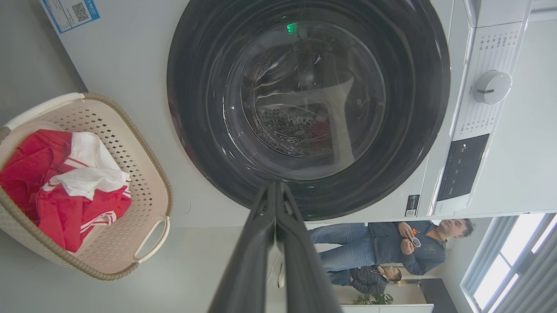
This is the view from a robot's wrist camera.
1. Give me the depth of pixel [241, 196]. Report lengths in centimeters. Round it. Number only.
41
